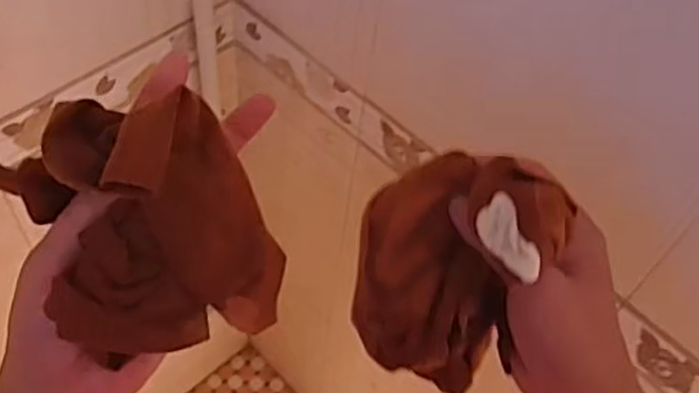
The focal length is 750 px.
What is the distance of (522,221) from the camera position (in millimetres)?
337

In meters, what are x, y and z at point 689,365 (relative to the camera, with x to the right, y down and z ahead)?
(0.275, 0.136, 0.626)

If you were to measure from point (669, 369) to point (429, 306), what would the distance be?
37.1 centimetres

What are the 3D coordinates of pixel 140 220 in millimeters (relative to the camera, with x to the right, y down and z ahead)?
(-82, 9, 291)

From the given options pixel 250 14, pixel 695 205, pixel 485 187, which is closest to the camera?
pixel 485 187

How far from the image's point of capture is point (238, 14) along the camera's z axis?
82.5 centimetres

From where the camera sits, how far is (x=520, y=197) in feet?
1.117

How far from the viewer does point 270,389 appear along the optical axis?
5.072ft

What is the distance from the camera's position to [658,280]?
612mm

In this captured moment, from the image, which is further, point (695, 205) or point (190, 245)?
point (695, 205)

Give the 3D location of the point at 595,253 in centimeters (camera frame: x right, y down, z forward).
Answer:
(12.0, 2.8, 37.5)

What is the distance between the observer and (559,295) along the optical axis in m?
0.356

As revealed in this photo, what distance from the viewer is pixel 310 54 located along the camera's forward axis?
0.777m

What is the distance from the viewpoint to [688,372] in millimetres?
630

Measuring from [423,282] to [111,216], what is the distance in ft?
0.505

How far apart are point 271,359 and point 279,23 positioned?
94.3 centimetres

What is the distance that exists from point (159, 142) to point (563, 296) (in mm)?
201

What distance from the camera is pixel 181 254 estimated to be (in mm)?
296

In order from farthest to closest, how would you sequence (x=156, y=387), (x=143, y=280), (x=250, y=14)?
(x=156, y=387), (x=250, y=14), (x=143, y=280)

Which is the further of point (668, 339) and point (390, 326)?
point (668, 339)

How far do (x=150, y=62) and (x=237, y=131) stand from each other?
1.516 ft

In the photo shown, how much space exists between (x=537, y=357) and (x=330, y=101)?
0.486 meters

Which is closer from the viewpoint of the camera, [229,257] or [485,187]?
[229,257]
